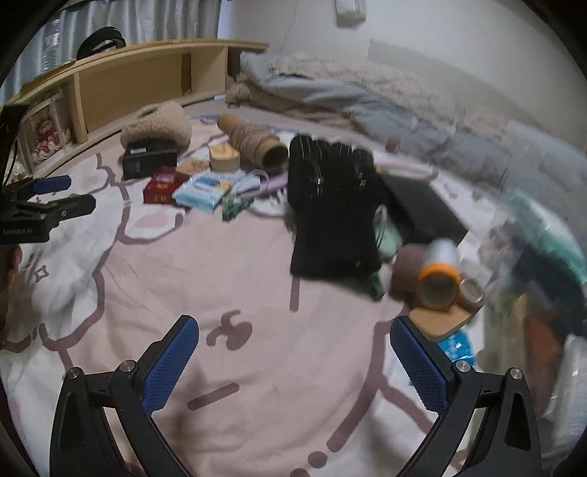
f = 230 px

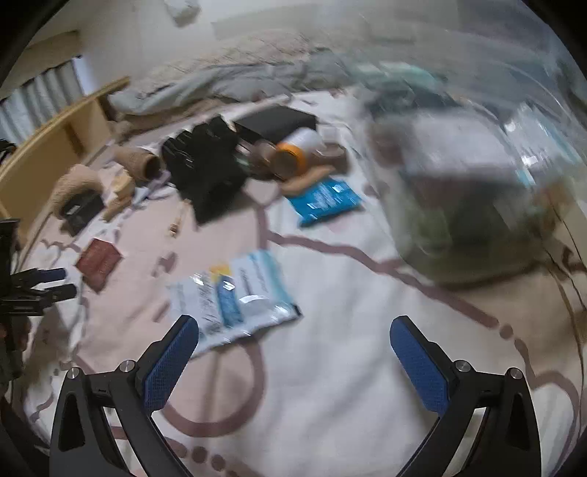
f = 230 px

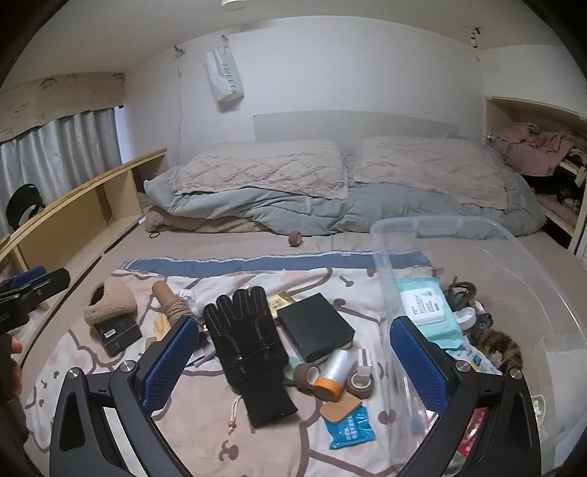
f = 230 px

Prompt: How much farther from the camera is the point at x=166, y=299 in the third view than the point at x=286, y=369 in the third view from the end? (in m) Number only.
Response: 0.269

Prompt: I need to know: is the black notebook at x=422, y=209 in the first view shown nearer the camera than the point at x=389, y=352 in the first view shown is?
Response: no

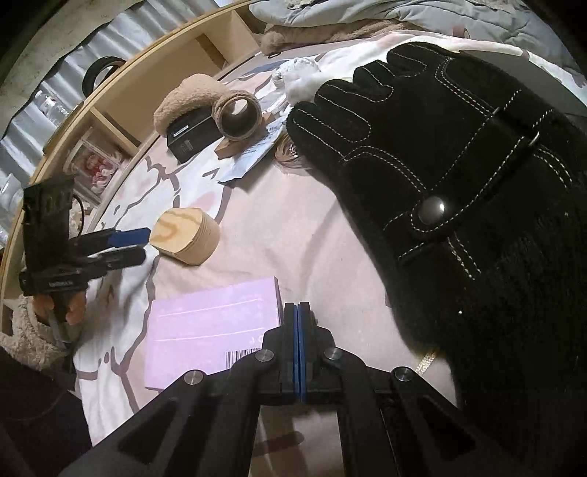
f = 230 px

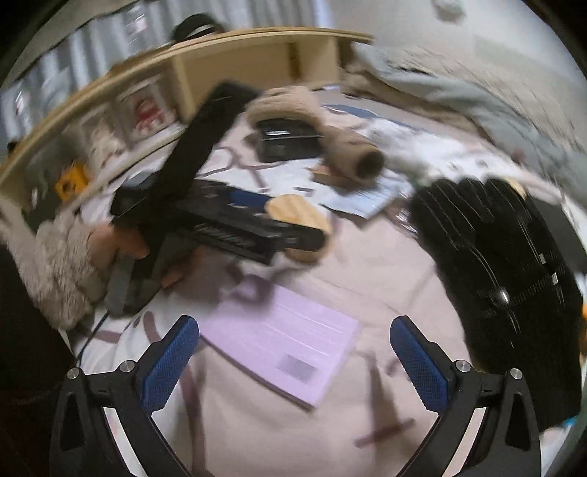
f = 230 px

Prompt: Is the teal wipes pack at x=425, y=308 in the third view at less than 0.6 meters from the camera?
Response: yes

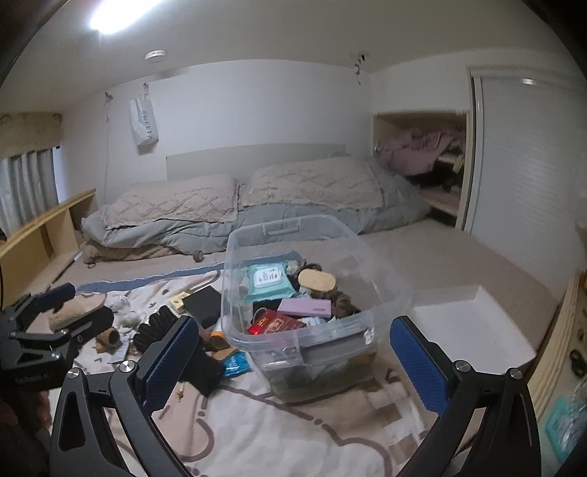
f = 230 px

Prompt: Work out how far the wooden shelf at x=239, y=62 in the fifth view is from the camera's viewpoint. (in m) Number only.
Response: 0.696

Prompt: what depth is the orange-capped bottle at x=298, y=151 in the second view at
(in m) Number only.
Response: 0.232

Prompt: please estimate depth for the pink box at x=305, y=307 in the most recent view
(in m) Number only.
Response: 0.396

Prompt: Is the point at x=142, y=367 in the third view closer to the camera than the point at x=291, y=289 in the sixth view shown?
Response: yes

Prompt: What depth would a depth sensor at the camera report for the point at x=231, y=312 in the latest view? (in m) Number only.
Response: 0.294

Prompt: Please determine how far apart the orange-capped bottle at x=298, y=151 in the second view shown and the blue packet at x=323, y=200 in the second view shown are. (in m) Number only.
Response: 0.073

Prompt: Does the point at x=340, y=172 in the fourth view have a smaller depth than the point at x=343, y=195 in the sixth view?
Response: yes

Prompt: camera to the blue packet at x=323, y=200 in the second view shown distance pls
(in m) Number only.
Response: 0.205

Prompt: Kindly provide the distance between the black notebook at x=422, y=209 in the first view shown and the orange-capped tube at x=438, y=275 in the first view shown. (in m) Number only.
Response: 0.098

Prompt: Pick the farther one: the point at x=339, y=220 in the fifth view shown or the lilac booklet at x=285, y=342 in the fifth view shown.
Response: point at x=339, y=220 in the fifth view shown

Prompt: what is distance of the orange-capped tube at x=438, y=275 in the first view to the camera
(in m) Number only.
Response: 0.162

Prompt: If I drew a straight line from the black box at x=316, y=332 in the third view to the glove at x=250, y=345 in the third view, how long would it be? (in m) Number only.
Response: 0.111

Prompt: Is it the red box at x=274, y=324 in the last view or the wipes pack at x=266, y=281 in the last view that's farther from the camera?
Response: wipes pack

